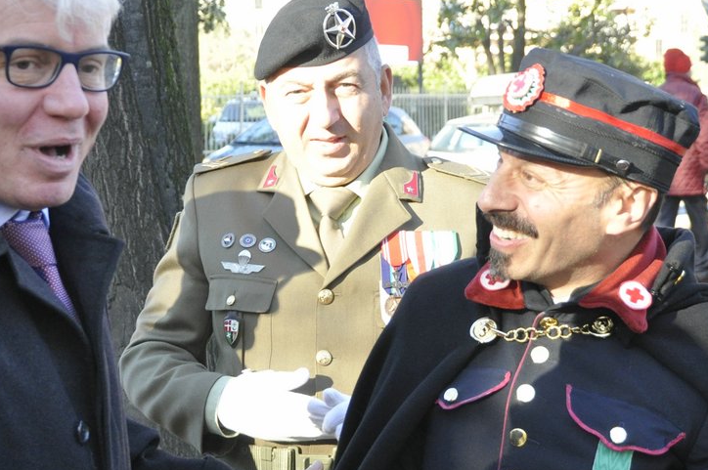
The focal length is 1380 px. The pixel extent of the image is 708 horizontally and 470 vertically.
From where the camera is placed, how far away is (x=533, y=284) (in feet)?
9.22

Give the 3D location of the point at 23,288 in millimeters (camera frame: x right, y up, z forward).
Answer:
(-581, -94, 2404)

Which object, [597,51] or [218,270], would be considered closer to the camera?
[218,270]

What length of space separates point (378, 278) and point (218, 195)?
20.7 inches

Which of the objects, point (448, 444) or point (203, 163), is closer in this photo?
point (448, 444)

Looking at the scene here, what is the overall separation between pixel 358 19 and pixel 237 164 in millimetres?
574

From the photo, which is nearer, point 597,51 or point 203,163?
point 203,163

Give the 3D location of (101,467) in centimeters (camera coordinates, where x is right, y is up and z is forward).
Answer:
(-47, -43, 250)

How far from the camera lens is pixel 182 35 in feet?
40.7

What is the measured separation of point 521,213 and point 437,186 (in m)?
1.11

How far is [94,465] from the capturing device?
97.4 inches

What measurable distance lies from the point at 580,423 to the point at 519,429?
0.40 feet

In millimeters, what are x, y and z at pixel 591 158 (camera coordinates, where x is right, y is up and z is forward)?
(451, 144, 2660)

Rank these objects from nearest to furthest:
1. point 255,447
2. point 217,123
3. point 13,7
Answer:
1. point 13,7
2. point 255,447
3. point 217,123

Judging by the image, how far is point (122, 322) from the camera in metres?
5.29

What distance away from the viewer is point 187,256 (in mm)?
3823

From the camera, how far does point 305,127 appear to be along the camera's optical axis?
372cm

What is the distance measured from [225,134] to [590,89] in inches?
934

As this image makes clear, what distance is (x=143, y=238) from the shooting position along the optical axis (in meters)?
5.27

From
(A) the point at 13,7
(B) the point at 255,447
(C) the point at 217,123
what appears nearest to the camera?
(A) the point at 13,7

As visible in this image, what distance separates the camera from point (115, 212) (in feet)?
17.2

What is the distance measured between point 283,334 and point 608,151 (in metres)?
1.29

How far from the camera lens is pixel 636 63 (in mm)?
28984
